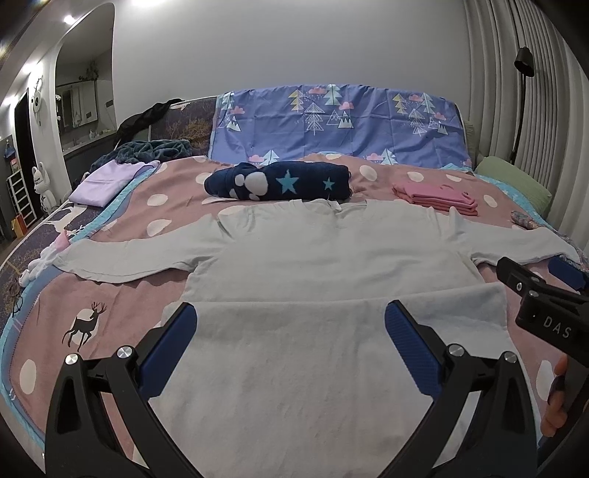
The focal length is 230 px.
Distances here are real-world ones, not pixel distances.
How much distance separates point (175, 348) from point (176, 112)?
1.456 meters

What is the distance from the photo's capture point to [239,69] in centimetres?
109.2

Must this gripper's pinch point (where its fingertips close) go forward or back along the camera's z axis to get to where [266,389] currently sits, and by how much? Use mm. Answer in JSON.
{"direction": "forward", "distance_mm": 49}

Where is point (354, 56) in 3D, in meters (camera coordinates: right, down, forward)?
(0.381, -1.114, 1.015)

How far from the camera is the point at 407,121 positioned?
3.365ft

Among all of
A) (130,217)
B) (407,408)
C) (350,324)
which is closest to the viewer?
(407,408)

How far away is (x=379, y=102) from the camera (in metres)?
1.023

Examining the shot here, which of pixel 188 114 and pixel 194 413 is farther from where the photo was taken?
pixel 188 114

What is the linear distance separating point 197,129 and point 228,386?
1299 mm

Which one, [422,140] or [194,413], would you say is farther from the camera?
[422,140]

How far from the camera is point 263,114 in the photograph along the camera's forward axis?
108.3 cm

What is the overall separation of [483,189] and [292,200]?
2.640ft

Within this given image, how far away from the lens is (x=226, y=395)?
0.172m

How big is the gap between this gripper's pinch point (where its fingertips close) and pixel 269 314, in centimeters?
12.8

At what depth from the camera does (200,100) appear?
3.577 ft

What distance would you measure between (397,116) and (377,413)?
131.5 cm

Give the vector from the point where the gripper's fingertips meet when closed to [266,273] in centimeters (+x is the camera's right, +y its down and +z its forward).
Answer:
(-3.7, 1.5, 18.5)

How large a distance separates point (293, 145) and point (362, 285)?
3.183ft

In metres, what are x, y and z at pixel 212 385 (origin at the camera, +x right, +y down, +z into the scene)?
(-0.079, 0.146, 0.180)

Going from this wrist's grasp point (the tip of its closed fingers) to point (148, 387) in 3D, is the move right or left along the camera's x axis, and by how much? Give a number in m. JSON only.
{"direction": "left", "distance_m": 0.052}

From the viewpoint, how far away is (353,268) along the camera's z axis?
0.319 meters

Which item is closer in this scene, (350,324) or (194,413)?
(194,413)

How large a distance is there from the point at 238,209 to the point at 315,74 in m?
1.118

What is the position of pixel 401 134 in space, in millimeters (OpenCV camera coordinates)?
(593, -570, 1041)

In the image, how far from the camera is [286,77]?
1106 mm

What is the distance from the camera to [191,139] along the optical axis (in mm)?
1115

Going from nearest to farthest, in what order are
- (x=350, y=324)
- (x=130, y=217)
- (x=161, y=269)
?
(x=350, y=324) < (x=161, y=269) < (x=130, y=217)
